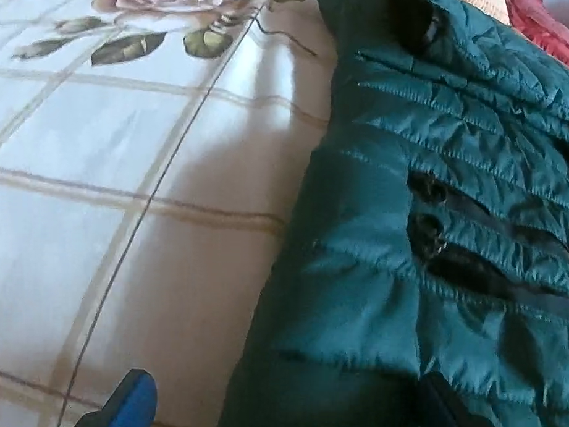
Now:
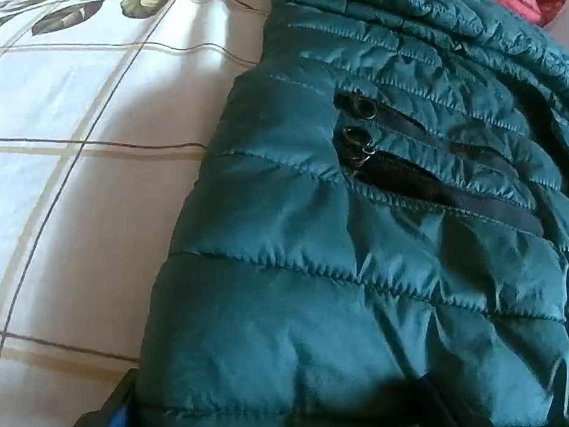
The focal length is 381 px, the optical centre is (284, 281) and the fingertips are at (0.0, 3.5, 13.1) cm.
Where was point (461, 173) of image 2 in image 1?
[521, 261]
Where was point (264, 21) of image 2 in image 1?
[331, 74]
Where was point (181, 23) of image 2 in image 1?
[247, 68]
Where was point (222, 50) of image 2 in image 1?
[290, 105]
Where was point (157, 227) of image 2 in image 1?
[229, 306]
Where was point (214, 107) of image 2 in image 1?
[284, 173]
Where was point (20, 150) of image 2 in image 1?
[82, 198]
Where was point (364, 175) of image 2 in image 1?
[434, 267]
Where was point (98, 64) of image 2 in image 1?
[163, 109]
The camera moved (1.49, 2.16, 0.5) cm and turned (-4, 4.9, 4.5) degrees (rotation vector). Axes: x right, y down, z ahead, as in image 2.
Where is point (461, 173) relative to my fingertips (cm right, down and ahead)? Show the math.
Match in image 1: (521, 261)
Lens distortion: too large to triangulate
Depth by eye ≈ 15.9 cm
Right of the camera ≈ 8.3 cm
Down from the camera ≈ -5.0 cm
From the fingertips = (right, down, depth) - fingertips = (8.3, -5.0, 15.9) - (0.0, 3.5, 13.1) = (8.3, -8.5, 2.8) cm
If I closed now, would that point be between the fingertips? no
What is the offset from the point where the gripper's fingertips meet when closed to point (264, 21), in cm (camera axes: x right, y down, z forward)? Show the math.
Match in image 1: (331, 74)
Lens distortion: too large to triangulate
Depth by eye ≈ 24.7 cm
Right of the camera ≈ -1.6 cm
Down from the camera ≈ -20.2 cm
From the fingertips = (right, down, depth) - fingertips = (-1.6, -20.2, 24.7) - (0.0, 3.5, 13.1) = (-1.6, -23.7, 11.6) cm
If I closed now, would that point be between the fingertips? no
